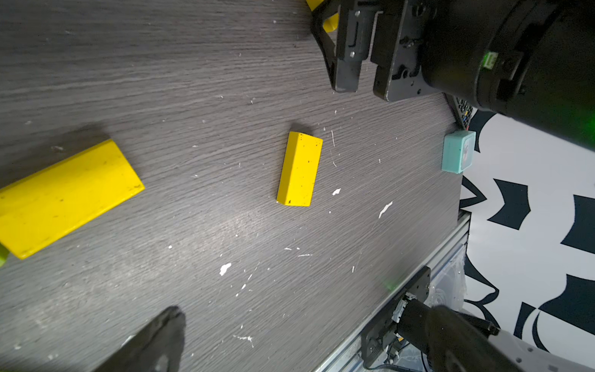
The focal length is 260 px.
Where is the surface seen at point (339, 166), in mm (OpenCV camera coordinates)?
(47, -20, 279)

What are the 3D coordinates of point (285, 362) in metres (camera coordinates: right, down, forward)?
(-0.013, 0.185, 0.292)

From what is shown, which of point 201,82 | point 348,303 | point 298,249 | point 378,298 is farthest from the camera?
point 378,298

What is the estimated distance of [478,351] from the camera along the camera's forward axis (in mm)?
73

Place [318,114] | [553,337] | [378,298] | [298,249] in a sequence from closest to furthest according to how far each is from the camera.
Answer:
[318,114] → [298,249] → [378,298] → [553,337]

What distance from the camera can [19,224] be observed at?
4.80 inches

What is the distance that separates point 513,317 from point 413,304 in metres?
0.38

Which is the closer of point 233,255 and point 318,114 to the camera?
point 233,255

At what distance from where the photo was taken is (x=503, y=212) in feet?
1.81

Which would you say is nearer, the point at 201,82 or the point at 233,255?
the point at 201,82

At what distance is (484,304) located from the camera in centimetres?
64.9

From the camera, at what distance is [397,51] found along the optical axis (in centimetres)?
14.3

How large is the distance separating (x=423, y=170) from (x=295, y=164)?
27.8 centimetres

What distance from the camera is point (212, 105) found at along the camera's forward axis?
0.585 feet

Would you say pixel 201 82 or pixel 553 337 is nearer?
pixel 201 82

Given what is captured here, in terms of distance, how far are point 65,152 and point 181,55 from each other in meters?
0.08

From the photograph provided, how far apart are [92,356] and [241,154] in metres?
0.15

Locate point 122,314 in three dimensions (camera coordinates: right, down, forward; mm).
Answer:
(-115, 79, 172)

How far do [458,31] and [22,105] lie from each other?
21.9 cm

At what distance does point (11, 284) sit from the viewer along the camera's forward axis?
13.5 cm

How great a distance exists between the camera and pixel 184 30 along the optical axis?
15.8 centimetres

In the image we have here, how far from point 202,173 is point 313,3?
0.512ft

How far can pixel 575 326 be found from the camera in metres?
0.52
